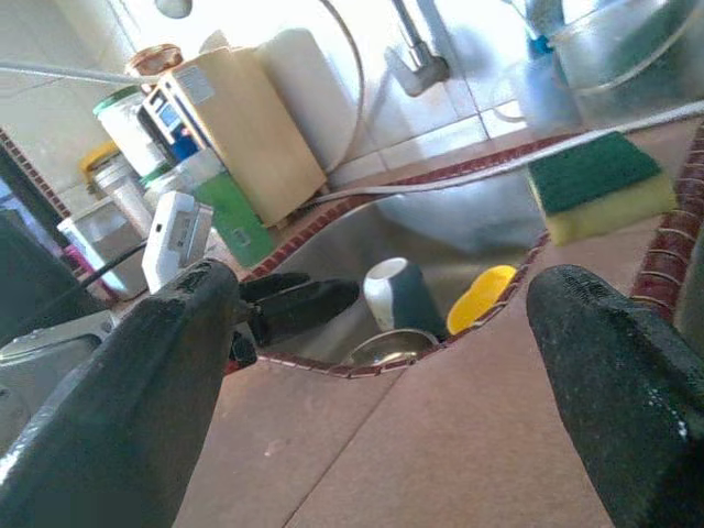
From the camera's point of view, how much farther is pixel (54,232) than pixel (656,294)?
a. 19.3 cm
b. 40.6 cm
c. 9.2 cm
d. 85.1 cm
d. 85.1 cm
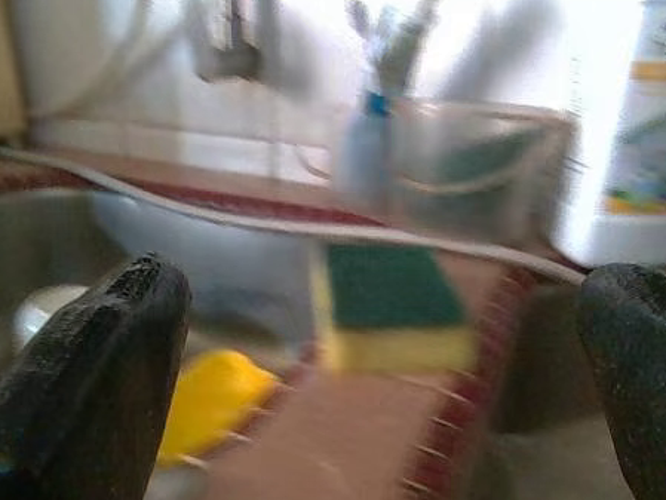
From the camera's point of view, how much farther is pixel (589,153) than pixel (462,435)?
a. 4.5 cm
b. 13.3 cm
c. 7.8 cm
b. 13.3 cm
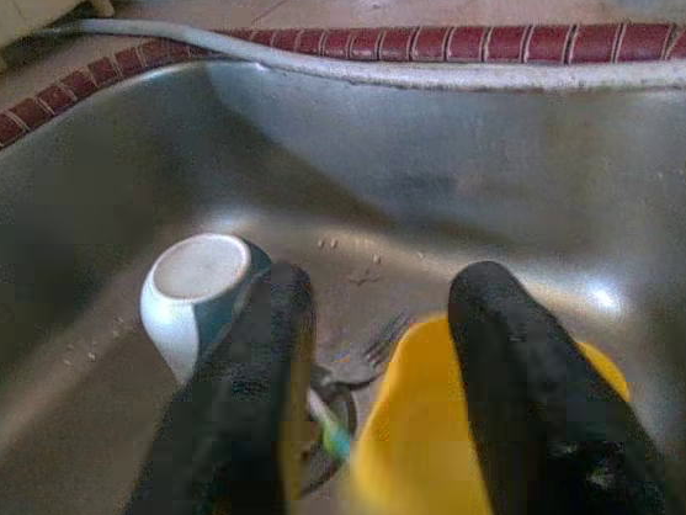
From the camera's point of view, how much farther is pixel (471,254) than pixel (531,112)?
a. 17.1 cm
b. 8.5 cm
b. 8.5 cm
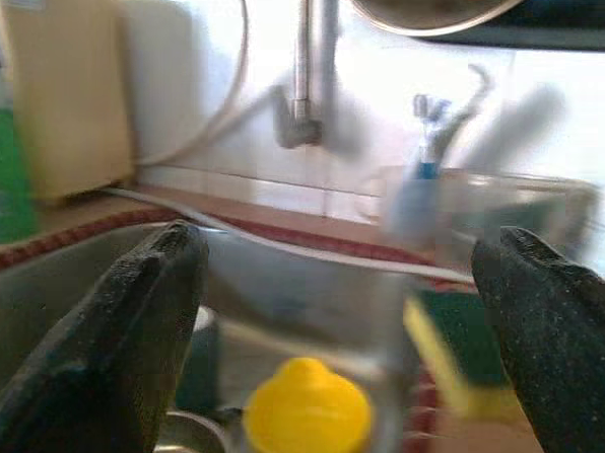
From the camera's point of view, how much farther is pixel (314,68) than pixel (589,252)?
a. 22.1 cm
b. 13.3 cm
b. 13.3 cm
